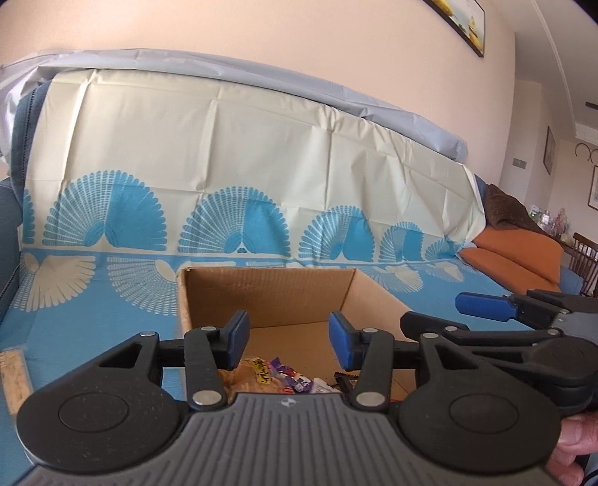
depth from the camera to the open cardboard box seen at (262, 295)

39 centimeters

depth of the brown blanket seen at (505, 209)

106 centimeters

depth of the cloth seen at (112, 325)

35 centimeters

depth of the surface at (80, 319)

33 centimeters

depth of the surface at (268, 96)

60 centimeters

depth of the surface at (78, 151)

41 centimeters

